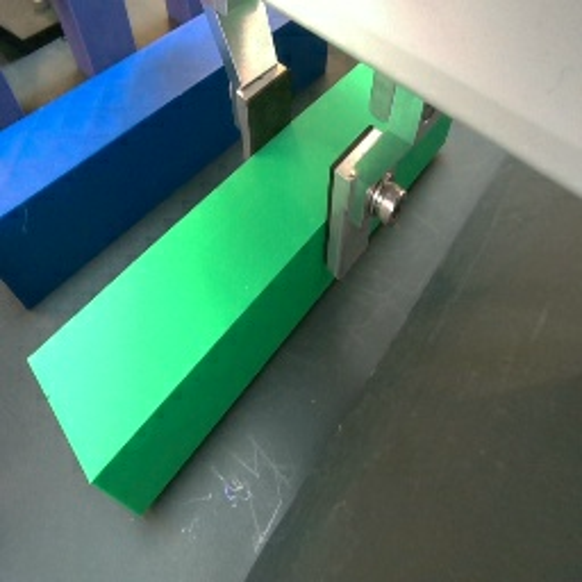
[request] Which is further off, the point at (x=53, y=26) or the point at (x=180, y=355)? Answer in a sentence.
[reply] The point at (x=53, y=26) is the more distant one.
[request] What is the direct line distance between the point at (x=380, y=392) and the point at (x=221, y=137) in cm? Tell me briefly.
[reply] About 13.1 cm apart.
[request] From the camera, how far is the point at (x=214, y=196) in cm? Answer in a sentence.
[reply] I'd say 13.8 cm.
